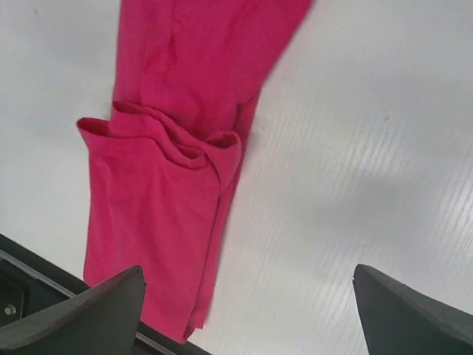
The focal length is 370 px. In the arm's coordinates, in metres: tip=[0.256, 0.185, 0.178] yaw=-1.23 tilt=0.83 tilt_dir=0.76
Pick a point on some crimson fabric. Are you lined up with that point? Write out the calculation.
Crimson fabric: pixel (195, 60)
Going straight down, the gripper lands at: (331, 223)
Gap right in the picture: about -0.117 m
Gap up in the picture: about 0.138 m
Picture right, in the arm's axes = (cos(yaw), sin(yaw)) = (cos(-1.23), sin(-1.23)) = (0.334, -0.942)
Picture up, in the arm's axes = (-sin(yaw), cos(yaw)) = (0.942, 0.334)
Move = gap right * picture right + gap up * picture up = -0.117 * (0.334, -0.942) + 0.138 * (0.942, 0.334) = (0.091, 0.156) m
Target = tip + move = (0.256, 0.185) + (0.091, 0.156) = (0.347, 0.341) m
Length of the move = sqrt(0.091^2 + 0.156^2) = 0.181 m
Lined up (within 0.02 m)? 0.181 >= 0.02, so no
